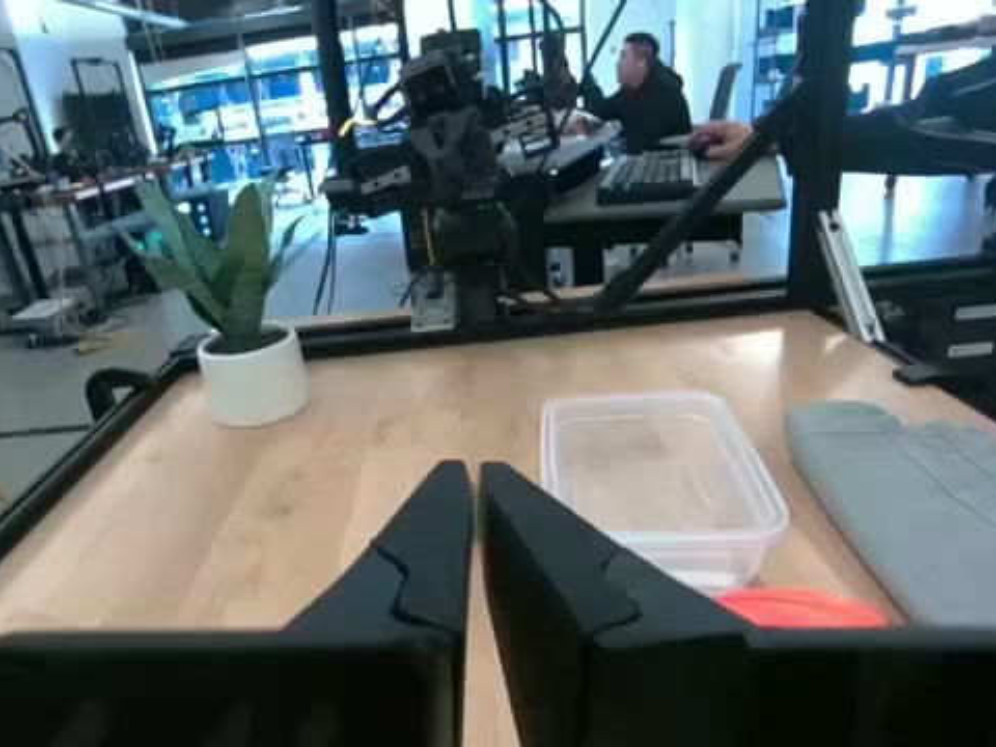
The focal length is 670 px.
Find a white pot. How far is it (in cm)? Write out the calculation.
Location: (256, 382)
Endpoints: (204, 386), (303, 364)
Size in pixels = √((303 − 204)² + (386 − 364)²) = 101 px
Real size ≈ 9.4 cm
Distance from the camera = focal length × real size / size in pixels = 670 × 9.4 / 101 = 62.4 cm
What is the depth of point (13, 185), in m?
3.63
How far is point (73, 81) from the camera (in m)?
4.29
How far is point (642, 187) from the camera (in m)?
1.04
